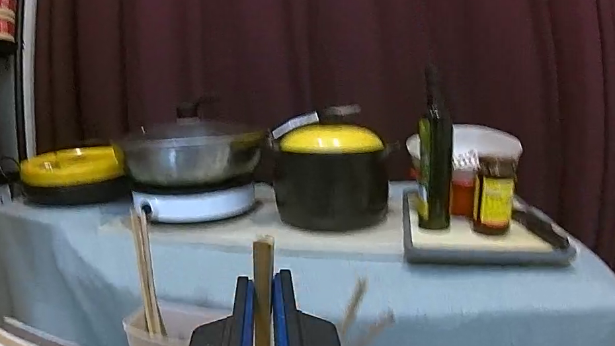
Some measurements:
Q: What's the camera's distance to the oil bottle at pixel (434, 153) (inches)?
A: Around 23.6 in.
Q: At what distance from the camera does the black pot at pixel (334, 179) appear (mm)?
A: Around 666 mm.
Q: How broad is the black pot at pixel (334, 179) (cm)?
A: Around 20.7 cm.
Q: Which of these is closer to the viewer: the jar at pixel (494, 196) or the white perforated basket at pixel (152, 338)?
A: The white perforated basket.
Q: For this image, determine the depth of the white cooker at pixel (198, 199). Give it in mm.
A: Around 722 mm.
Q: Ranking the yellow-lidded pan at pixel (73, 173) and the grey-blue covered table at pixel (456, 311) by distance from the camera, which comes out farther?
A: The yellow-lidded pan.
